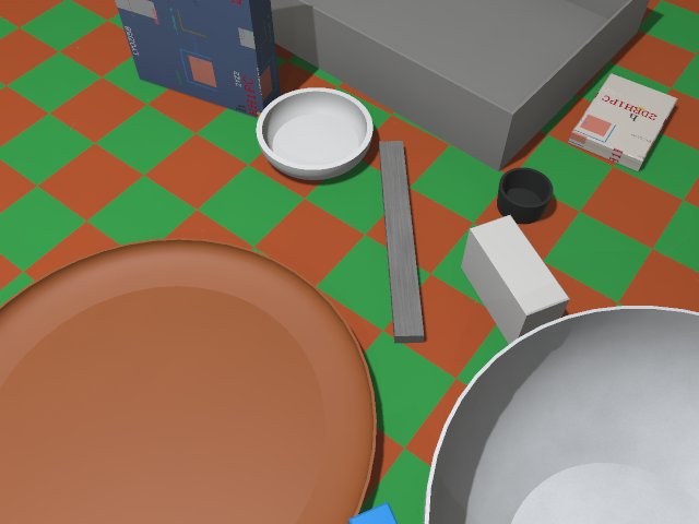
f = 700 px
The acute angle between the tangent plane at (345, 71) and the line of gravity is 0 degrees.
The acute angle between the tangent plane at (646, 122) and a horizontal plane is 0 degrees.
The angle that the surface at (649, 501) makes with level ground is 0 degrees.
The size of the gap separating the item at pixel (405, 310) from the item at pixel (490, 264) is 2.8 centimetres.
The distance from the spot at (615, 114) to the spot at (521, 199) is 10.1 centimetres.
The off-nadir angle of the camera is 35 degrees.
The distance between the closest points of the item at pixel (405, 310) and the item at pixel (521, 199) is 5.6 centimetres.
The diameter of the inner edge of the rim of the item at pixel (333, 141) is 7.0 centimetres.
